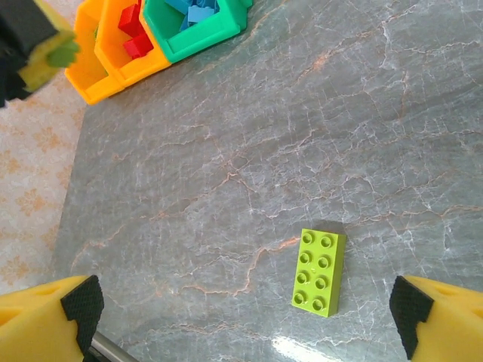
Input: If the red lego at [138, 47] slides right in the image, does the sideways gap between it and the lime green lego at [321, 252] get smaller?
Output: yes
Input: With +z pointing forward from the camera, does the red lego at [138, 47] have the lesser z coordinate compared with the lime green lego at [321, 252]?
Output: no
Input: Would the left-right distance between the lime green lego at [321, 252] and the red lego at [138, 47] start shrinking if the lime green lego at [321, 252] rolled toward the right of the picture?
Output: no
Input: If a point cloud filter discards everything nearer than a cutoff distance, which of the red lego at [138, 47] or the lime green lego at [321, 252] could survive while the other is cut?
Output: the red lego
